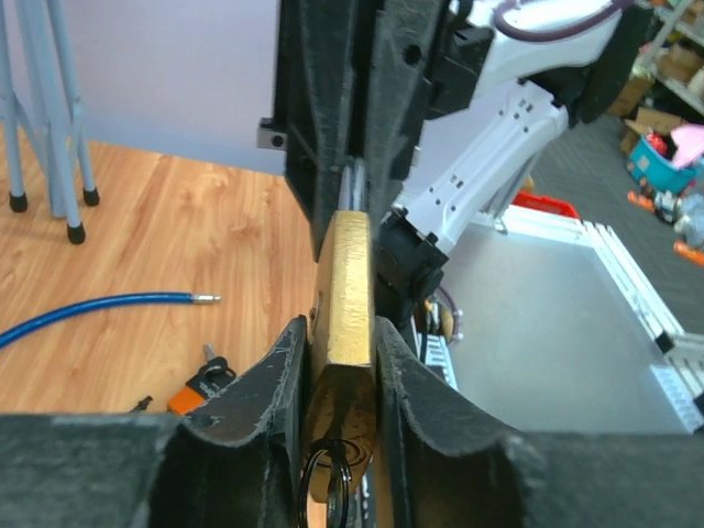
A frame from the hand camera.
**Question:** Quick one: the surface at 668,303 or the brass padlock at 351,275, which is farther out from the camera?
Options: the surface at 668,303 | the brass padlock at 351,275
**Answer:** the surface at 668,303

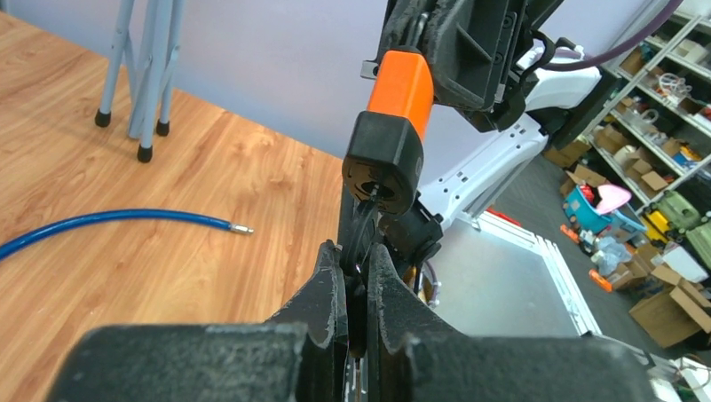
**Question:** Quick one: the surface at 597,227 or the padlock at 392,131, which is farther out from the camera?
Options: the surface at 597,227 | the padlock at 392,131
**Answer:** the surface at 597,227

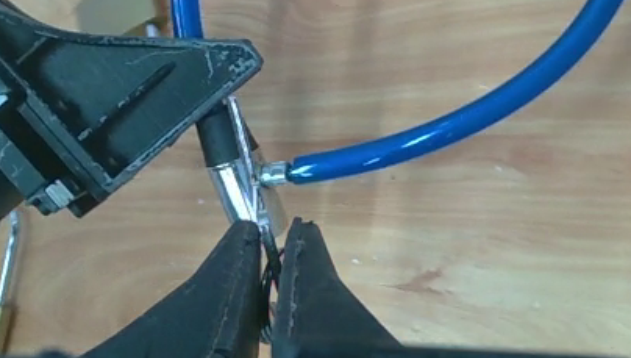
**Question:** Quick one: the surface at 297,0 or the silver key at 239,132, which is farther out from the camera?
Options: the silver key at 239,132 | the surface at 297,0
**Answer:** the surface at 297,0

